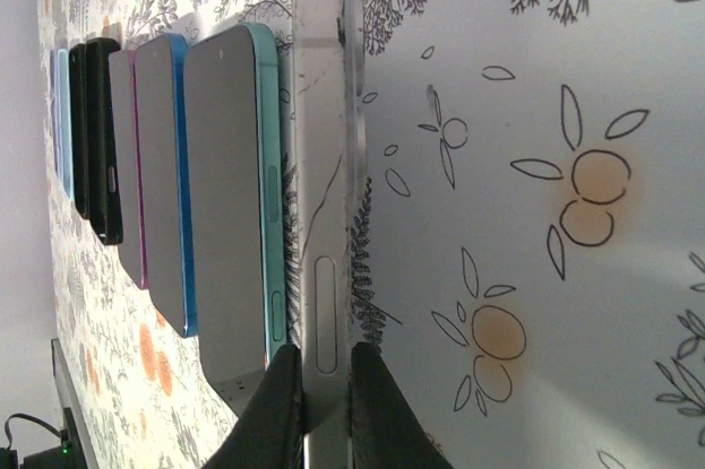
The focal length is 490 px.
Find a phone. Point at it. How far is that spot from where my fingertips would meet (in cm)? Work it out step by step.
Where the fingertips would meet: pixel (334, 374), depth ≈ 9.5 cm
Phone: pixel (168, 281), depth ≈ 25.2 cm
Ahead = object depth - fingertip depth = 25.2 - 9.5 = 15.7 cm
Right of the fingertips ≈ -8.3 cm
Down from the fingertips ≈ 0.8 cm
Total distance = √(ahead² + right² + down²) = √(15.7² + (-8.3)² + 0.8²) = 17.8 cm
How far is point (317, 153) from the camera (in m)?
0.07
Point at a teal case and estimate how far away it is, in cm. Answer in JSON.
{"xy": [264, 40], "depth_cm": 15.0}
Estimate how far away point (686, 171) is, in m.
0.07
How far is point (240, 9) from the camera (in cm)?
18.0
